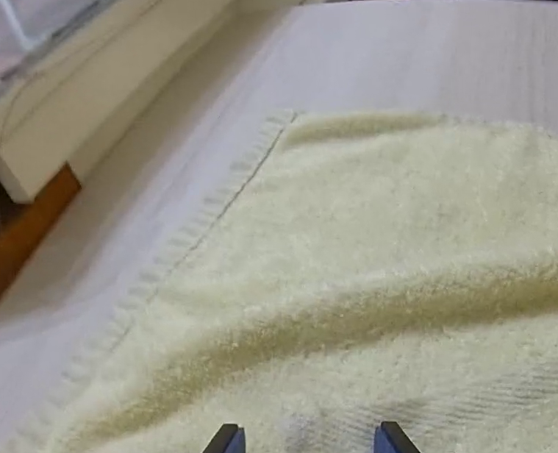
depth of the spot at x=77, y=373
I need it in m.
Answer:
0.215 meters
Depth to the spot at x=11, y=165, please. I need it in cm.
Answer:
26.3 centimeters
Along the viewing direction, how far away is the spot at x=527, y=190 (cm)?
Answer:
22.5 centimeters
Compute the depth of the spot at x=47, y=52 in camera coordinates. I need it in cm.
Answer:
27.0 centimeters
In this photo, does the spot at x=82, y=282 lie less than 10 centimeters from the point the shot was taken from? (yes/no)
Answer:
No
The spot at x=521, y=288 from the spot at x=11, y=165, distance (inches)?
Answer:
9.7 inches
